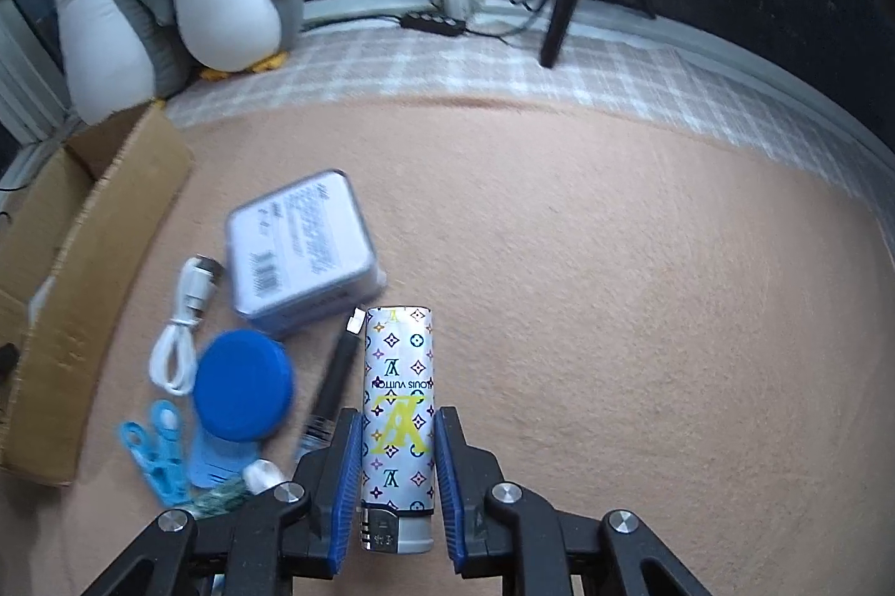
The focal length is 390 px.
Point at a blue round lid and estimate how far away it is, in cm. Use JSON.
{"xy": [244, 387], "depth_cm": 15.3}
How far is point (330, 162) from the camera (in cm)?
22.8
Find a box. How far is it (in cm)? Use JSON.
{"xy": [74, 245], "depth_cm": 15.6}
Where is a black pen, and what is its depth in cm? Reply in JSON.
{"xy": [317, 434], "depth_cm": 15.3}
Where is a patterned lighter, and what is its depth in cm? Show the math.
Pixel: (396, 482)
Edges: (363, 429), (432, 430)
Span in the image = √((432 - 363)² + (430 - 429)²) = 69 px
Physical span ≈ 2.0 cm
Distance from the camera = focal length · physical span / span in the image = 390 · 2.0 / 69 = 11.3 cm
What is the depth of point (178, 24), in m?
0.26
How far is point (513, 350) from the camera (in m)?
0.16
